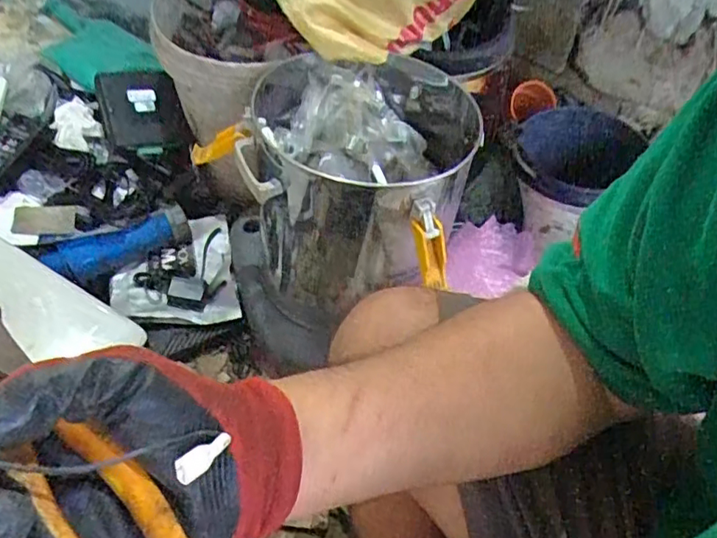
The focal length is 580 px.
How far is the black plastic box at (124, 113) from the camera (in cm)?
98.9
